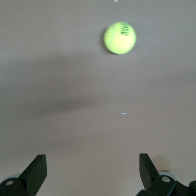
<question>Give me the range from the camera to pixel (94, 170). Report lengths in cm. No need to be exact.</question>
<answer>Around 49 cm.</answer>
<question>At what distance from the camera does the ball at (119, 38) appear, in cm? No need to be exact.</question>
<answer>Roughly 33 cm from the viewpoint.</answer>
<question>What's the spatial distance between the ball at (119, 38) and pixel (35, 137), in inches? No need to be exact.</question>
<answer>14 in</answer>
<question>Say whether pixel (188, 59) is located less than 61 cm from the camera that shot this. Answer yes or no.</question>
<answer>Yes</answer>
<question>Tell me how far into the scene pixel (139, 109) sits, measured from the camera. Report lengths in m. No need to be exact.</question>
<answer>Somewhere near 0.44 m.</answer>
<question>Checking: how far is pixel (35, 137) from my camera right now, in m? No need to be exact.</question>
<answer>The depth is 0.45 m.</answer>
